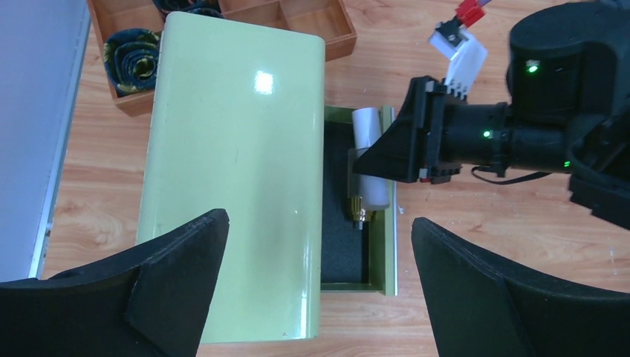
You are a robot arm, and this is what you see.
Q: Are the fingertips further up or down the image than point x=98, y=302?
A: Up.
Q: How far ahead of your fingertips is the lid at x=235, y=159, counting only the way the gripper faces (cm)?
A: 10.5 centimetres.
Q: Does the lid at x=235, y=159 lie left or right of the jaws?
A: Left.
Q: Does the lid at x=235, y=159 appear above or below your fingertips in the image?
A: Above.
